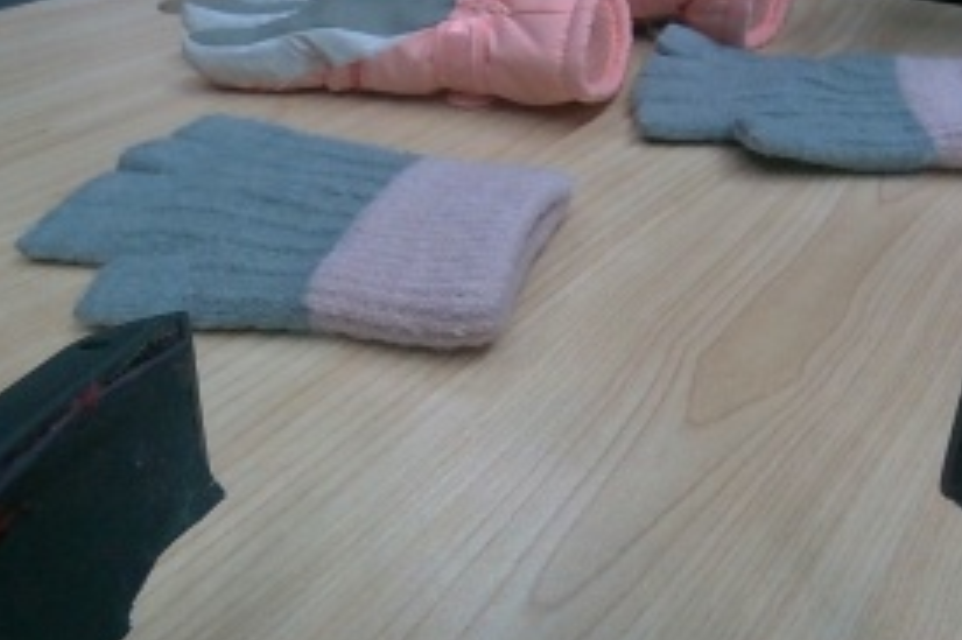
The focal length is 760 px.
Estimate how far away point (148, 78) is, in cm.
34.9
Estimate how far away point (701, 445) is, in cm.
16.9
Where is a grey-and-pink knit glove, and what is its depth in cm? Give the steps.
Location: (302, 243)
Edge pixels: (48, 214), (544, 246)
Size in pixels = √((544 − 48)² + (246 − 214)²) = 497 px
Actual size ≈ 15.7 cm
Depth = focal length × actual size / size in pixels = 760 × 15.7 / 497 = 24.0 cm
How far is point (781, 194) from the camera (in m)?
0.26
